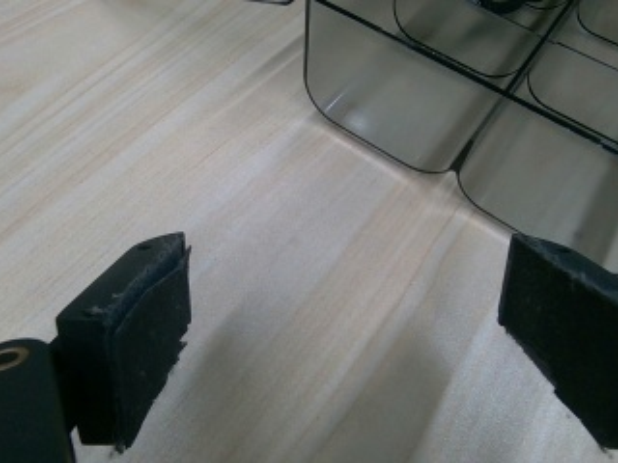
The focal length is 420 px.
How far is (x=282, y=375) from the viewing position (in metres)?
0.114

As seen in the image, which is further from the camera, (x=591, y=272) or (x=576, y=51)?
(x=576, y=51)

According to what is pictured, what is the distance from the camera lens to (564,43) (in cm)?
18.5

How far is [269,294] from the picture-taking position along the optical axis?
125mm

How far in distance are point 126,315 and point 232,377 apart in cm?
5.3

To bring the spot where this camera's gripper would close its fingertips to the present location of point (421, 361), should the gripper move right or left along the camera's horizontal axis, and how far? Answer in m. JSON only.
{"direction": "right", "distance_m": 0.022}

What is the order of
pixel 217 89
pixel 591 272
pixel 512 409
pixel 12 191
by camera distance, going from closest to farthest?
pixel 591 272
pixel 512 409
pixel 12 191
pixel 217 89

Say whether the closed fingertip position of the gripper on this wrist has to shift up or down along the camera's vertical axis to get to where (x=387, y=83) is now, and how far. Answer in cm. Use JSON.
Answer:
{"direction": "up", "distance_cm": 5.2}

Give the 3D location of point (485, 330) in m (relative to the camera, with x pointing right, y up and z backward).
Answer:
(0.052, -0.029, -0.123)

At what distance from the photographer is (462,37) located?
18.3cm

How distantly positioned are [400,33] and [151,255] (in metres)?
0.154

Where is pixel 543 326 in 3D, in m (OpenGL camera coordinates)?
(0.040, -0.016, -0.070)

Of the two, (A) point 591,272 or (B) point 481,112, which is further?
(B) point 481,112

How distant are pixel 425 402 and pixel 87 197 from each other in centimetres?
12.1

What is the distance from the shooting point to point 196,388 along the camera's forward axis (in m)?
0.111

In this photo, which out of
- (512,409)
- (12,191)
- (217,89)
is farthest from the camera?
(217,89)

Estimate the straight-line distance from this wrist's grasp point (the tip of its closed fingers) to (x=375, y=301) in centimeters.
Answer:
2.1

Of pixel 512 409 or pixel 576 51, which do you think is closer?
pixel 512 409

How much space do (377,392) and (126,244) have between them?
3.41 inches

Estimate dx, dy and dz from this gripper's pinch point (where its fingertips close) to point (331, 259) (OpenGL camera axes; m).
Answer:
(-0.003, -0.001, -0.018)

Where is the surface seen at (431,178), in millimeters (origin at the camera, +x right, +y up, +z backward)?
(43, 19, -148)

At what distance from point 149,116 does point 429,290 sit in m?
0.116

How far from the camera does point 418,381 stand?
115 mm

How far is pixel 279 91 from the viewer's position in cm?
16.3

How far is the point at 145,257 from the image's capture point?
7.9 centimetres

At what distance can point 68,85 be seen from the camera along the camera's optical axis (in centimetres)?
15.9

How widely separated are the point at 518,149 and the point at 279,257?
0.253 ft
